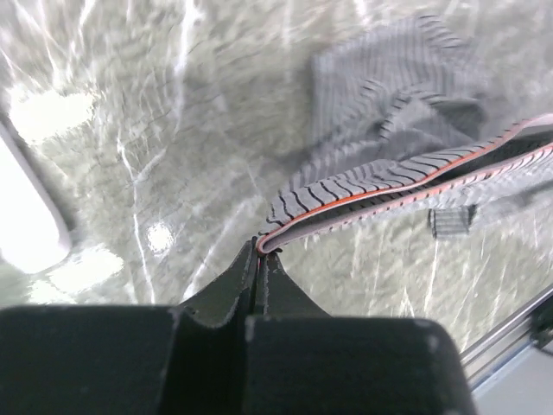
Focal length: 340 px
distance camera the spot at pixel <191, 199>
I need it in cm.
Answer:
Maybe 23.8 cm.
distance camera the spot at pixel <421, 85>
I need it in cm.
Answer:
Maybe 28.4 cm.
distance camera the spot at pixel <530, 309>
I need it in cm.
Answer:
Maybe 46.8 cm.
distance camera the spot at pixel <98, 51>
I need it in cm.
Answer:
Maybe 19.4 cm.
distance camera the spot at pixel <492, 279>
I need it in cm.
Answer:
Maybe 41.1 cm.
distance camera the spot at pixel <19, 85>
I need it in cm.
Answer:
Maybe 18.4 cm.
